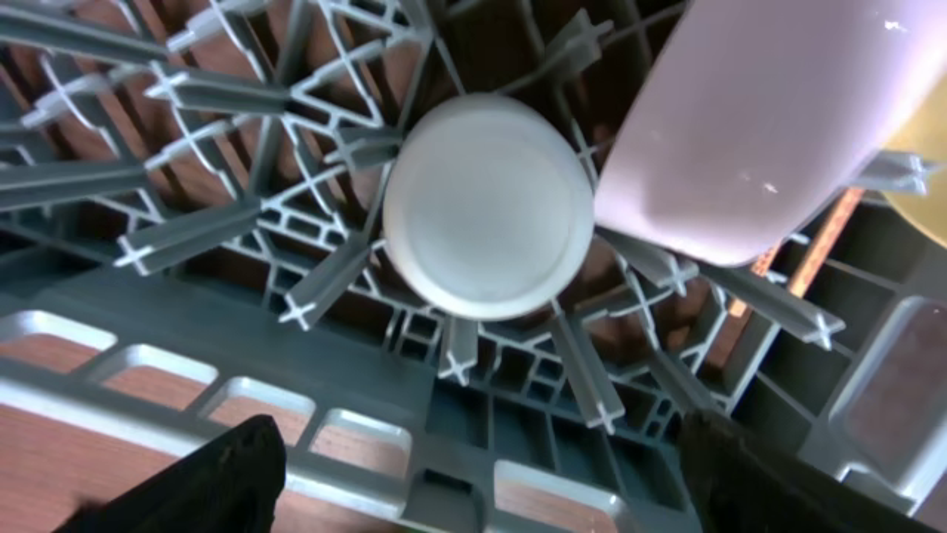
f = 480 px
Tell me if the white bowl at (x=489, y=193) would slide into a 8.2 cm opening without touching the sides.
yes

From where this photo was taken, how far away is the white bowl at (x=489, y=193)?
The white bowl at (x=489, y=193) sits about 12.5 cm away.

